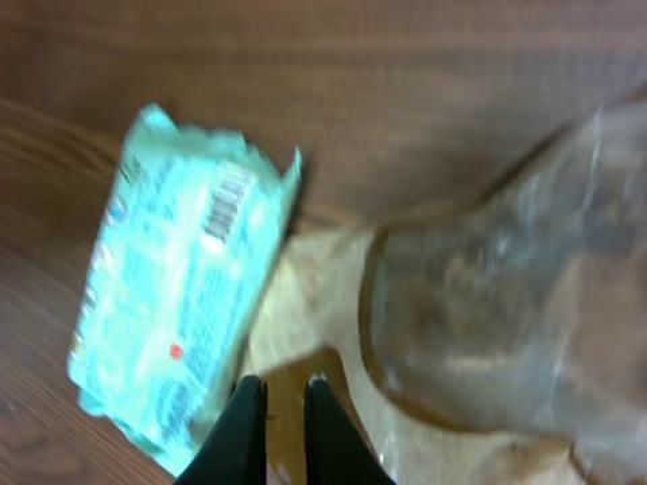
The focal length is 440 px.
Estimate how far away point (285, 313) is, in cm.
15.0
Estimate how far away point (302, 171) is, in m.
0.16
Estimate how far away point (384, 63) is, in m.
0.15
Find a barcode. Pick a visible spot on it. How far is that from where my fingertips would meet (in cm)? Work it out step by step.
Where the fingertips would meet: at (297, 401), depth ≈ 9.5 cm
Barcode: at (228, 196), depth ≈ 15.1 cm
Forward = object depth - fingertip depth = 15.1 - 9.5 = 5.6 cm
Right of the fingertips ≈ -2.4 cm
Down from the fingertips ≈ -5.0 cm
Distance = sqrt(forward^2 + right^2 + down^2) = sqrt(5.6^2 + (-2.4)^2 + (-5.0)^2) = 7.9 cm
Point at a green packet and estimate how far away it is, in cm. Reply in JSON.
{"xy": [201, 196], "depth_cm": 15.5}
